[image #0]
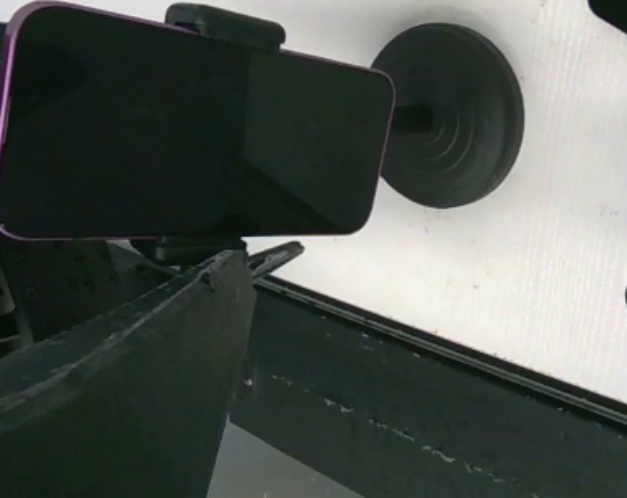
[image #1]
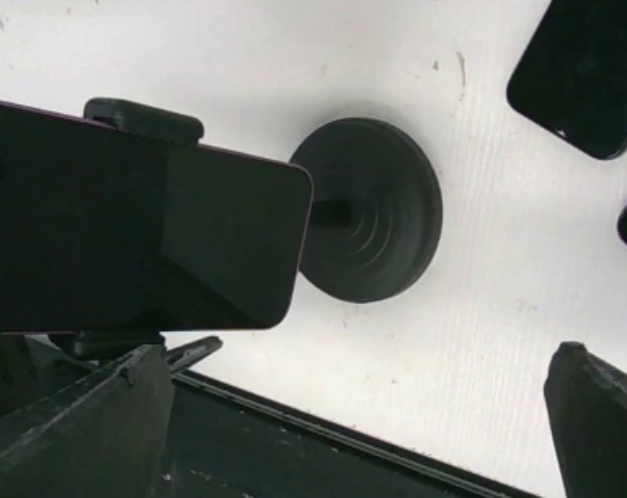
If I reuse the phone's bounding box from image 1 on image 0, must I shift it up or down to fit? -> Up.
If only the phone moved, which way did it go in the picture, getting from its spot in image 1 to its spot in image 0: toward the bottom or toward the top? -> Toward the top.
